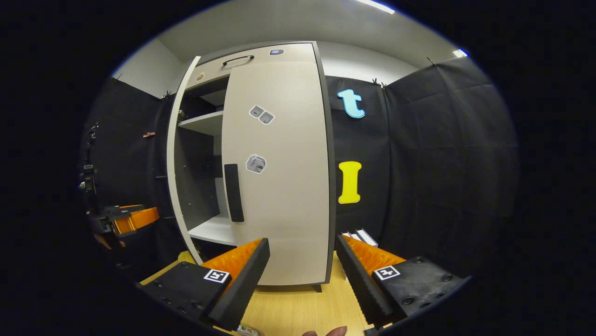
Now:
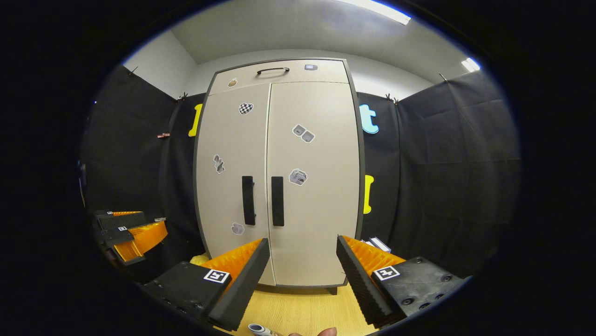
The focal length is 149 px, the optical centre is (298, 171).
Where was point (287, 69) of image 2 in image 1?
[251, 56]
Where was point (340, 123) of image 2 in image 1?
[303, 103]
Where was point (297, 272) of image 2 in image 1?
[270, 267]
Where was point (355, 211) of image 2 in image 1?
[326, 199]
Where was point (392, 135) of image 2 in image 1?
[380, 120]
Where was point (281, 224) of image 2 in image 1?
[240, 219]
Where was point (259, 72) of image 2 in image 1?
[225, 63]
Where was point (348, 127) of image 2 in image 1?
[313, 106]
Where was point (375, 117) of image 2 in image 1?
[361, 101]
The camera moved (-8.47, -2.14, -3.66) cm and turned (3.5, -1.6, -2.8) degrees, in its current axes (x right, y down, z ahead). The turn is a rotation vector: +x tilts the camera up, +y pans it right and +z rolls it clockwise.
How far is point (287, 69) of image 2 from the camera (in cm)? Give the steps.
In image 1: (251, 56)
Lens distortion: too large to triangulate
Depth ~ 39.4 cm
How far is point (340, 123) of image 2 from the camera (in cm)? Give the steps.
In image 1: (303, 103)
Lens distortion: too large to triangulate
Depth ~ 38.4 cm
